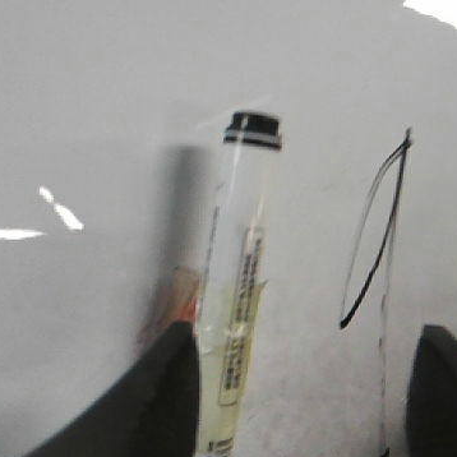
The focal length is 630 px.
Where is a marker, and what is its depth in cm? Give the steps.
Position in the image: (252, 143)
Edge pixels: (198, 313), (255, 322)
Size in pixels = √((255 − 198)² + (322 − 313)²) = 58 px
Physical size ≈ 1.5 cm
Distance from the camera = focal length × physical size / size in pixels = 630 × 1.5 / 58 = 16.3 cm
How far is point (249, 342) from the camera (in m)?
0.164
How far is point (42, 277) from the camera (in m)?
0.162
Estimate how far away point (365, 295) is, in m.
0.241
